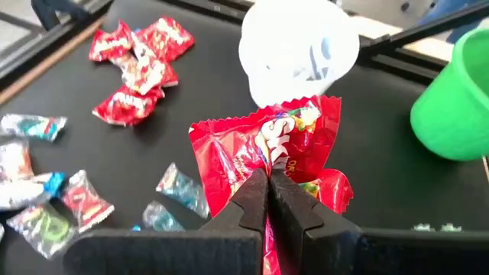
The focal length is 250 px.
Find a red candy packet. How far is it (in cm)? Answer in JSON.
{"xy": [283, 137], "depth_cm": 10.2}
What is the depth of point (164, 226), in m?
0.272
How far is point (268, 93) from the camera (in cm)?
33.6
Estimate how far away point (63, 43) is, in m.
0.425
